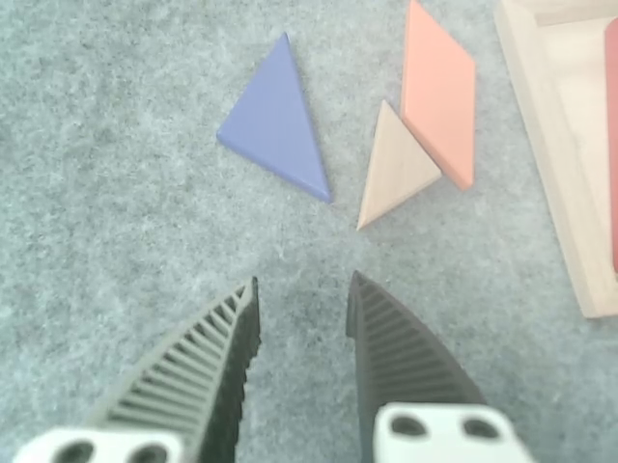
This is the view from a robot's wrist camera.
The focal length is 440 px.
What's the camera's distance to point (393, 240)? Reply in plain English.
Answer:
The z-distance from the camera to point (393, 240) is 16.0 centimeters.
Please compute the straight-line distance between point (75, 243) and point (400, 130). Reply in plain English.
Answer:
A straight line from point (75, 243) to point (400, 130) would be 12.5 centimeters long.
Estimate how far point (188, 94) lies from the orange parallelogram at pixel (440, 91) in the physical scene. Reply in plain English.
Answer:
The distance from the orange parallelogram at pixel (440, 91) to point (188, 94) is 9.7 centimeters.
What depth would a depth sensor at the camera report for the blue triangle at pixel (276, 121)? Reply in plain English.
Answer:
By my estimate, the blue triangle at pixel (276, 121) is 16.1 centimeters from the camera.
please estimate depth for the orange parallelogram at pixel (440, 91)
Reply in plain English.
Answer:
The image puts the orange parallelogram at pixel (440, 91) at a depth of 16.3 centimeters.
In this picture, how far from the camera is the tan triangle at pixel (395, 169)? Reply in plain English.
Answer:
In this image, the depth of the tan triangle at pixel (395, 169) is roughly 15.6 centimeters.
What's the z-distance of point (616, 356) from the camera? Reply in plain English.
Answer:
Measured from the camera, point (616, 356) is 15.1 centimeters away.
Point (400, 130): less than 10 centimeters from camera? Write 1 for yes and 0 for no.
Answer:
0
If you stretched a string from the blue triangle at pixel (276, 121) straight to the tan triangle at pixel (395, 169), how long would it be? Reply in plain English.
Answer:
Straight-line distance, the blue triangle at pixel (276, 121) to the tan triangle at pixel (395, 169): 4.7 centimeters.
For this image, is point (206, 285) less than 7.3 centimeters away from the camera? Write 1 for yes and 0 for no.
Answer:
0
